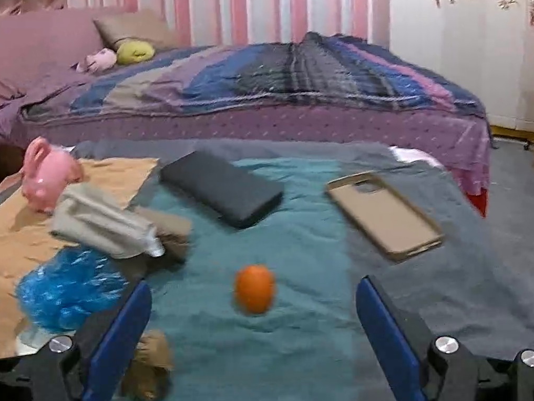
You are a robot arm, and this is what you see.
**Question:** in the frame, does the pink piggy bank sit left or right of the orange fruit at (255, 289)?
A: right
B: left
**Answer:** B: left

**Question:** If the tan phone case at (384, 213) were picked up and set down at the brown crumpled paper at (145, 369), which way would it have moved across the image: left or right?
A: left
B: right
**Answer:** A: left

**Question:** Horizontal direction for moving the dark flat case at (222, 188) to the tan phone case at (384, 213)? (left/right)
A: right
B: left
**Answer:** A: right

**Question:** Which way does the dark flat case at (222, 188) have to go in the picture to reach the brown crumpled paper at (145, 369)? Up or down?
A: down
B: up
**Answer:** A: down

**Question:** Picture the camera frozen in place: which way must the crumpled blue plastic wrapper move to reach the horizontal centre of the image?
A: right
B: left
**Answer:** A: right

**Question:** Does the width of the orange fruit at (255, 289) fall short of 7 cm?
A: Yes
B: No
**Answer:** A: Yes

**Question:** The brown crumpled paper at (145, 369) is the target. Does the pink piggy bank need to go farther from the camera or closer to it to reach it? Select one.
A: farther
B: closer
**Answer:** B: closer

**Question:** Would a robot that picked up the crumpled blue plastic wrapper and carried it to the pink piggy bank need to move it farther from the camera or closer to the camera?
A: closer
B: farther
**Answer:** B: farther

